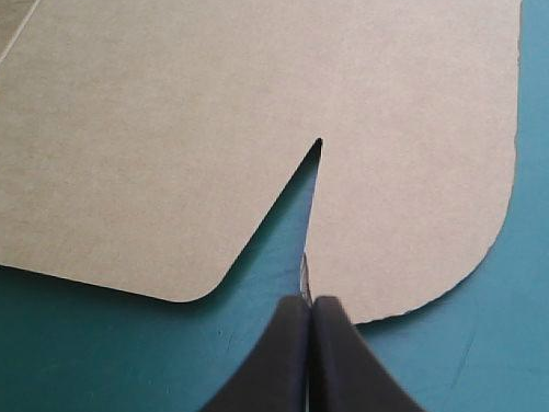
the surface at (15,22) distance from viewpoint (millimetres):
327
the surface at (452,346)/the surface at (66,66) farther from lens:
surface at (66,66)
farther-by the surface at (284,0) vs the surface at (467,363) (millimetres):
92
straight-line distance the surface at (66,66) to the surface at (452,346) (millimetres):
250
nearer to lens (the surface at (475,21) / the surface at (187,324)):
surface at (187,324)
